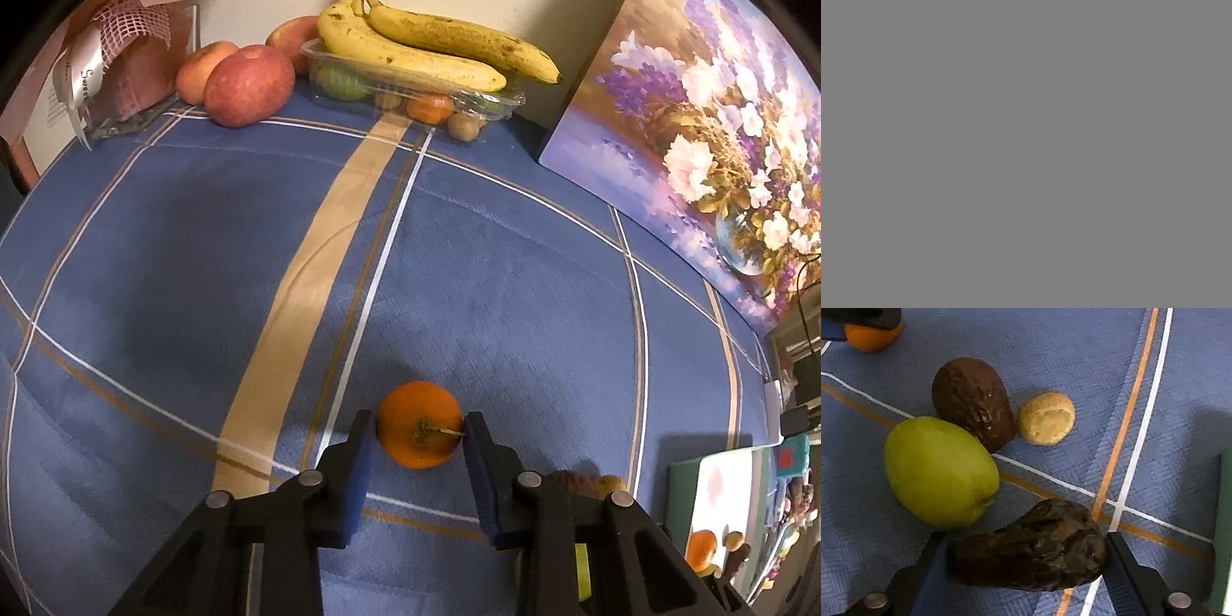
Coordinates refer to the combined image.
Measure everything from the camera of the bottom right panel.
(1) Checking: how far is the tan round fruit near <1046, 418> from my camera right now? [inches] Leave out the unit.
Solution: 5.2
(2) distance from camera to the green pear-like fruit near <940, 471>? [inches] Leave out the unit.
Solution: 4.3
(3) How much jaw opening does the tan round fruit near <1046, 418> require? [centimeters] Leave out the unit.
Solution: 2.4
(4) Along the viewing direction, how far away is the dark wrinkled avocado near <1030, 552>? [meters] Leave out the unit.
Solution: 0.093
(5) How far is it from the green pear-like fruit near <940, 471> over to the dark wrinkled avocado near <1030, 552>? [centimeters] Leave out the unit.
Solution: 4.3
